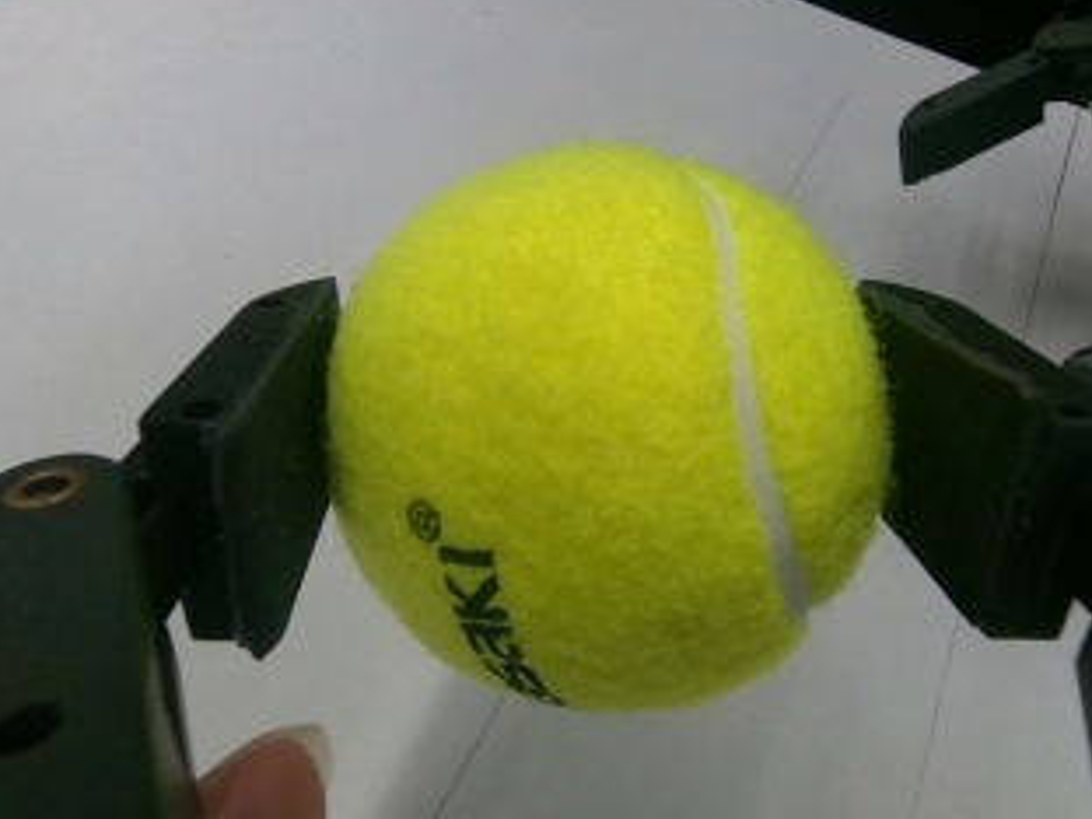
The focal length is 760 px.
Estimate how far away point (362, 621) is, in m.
0.174
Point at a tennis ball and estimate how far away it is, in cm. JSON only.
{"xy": [610, 446], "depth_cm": 7.4}
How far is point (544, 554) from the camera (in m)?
0.077
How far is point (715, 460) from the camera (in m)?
0.075
